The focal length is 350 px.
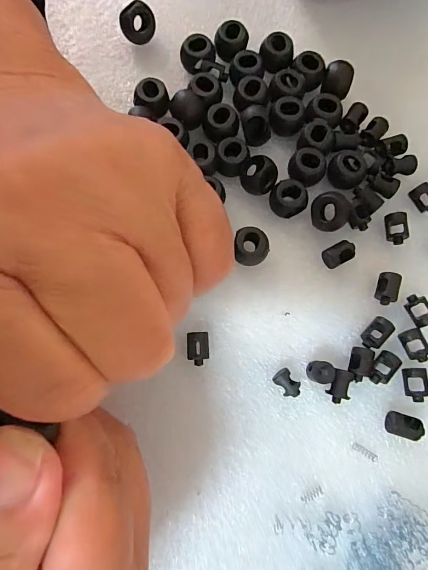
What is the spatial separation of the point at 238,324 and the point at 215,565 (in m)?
0.103

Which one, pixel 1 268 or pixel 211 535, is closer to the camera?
pixel 1 268

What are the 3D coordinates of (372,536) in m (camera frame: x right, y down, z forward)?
(0.067, 0.106, 0.143)

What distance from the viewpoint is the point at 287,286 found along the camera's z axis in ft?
0.555

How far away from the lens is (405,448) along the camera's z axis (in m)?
0.154

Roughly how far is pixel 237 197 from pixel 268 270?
4.0 cm

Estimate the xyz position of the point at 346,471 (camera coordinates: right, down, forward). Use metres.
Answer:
(0.058, 0.082, 0.151)

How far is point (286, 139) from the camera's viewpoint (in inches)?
7.13

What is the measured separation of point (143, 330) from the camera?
7.8 centimetres

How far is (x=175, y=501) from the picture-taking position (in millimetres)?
147

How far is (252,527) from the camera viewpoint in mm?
147

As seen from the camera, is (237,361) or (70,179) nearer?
(70,179)

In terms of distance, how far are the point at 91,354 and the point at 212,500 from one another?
0.111 m

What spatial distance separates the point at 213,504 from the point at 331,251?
0.125 m

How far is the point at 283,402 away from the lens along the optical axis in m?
0.158

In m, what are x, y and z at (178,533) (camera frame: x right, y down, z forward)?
(-0.015, 0.106, 0.145)

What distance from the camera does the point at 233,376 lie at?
0.159m

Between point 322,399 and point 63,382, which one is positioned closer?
point 63,382

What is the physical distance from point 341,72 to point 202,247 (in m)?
0.144

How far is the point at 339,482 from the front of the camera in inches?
5.89

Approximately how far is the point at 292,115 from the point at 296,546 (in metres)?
0.196
